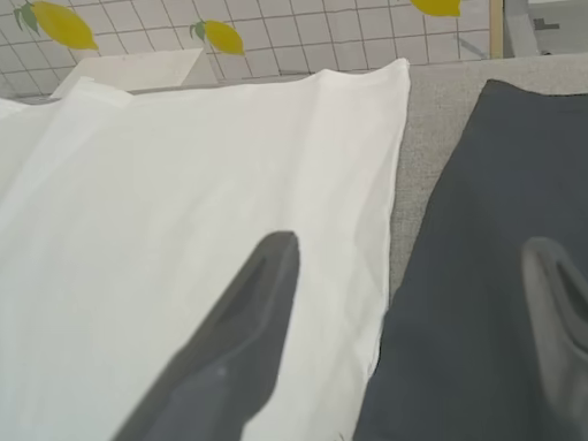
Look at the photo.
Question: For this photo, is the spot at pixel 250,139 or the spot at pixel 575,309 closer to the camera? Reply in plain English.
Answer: The spot at pixel 575,309 is in front.

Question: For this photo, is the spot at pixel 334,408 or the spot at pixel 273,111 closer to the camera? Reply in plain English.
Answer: The spot at pixel 334,408 is in front.

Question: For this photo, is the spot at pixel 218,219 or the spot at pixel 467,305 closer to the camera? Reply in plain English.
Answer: The spot at pixel 467,305 is in front.

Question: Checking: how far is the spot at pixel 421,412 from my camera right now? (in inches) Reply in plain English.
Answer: Maybe 7.3 in.

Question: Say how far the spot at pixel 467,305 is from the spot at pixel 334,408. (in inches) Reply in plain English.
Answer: Looks like 2.4 in.

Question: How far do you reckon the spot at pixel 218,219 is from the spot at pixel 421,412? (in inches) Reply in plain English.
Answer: Straight line: 5.3 in.

